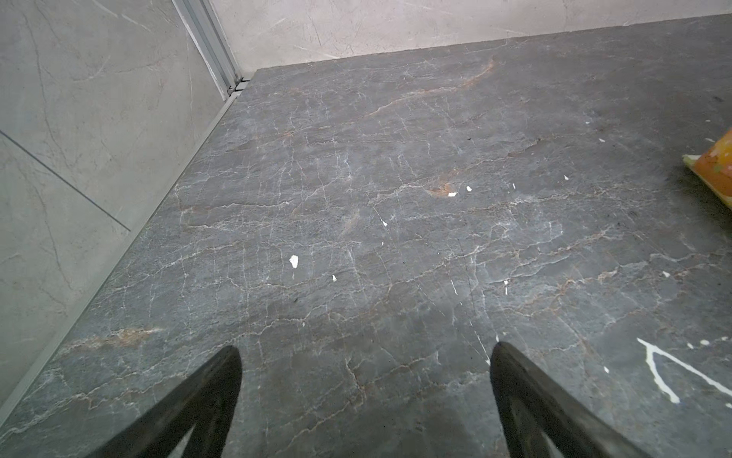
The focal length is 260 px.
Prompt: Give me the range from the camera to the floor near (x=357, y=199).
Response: 8.4 in

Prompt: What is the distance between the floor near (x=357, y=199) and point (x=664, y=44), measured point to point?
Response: 15.5 in

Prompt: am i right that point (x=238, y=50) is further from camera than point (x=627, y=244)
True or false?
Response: true

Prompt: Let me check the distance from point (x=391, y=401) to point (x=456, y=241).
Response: 3.9 in

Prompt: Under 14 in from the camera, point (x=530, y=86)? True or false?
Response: true

